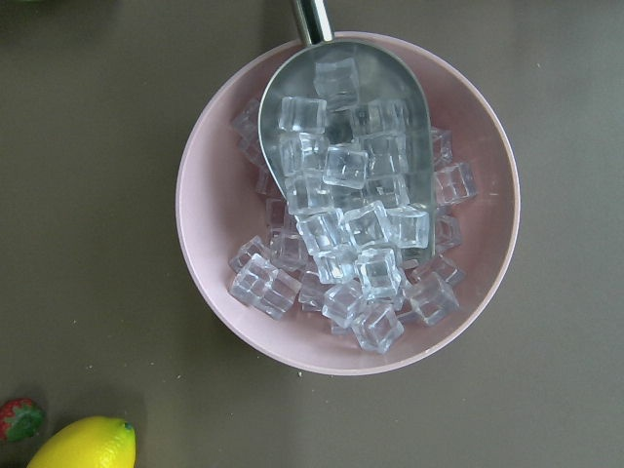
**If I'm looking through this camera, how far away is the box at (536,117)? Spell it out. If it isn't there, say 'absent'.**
absent

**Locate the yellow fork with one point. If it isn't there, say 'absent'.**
absent

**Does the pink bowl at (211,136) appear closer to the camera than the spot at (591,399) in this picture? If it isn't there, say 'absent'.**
Yes

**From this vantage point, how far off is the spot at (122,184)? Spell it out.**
Thirty-seven centimetres

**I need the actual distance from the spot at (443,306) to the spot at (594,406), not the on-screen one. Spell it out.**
Eighteen centimetres

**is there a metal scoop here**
Yes

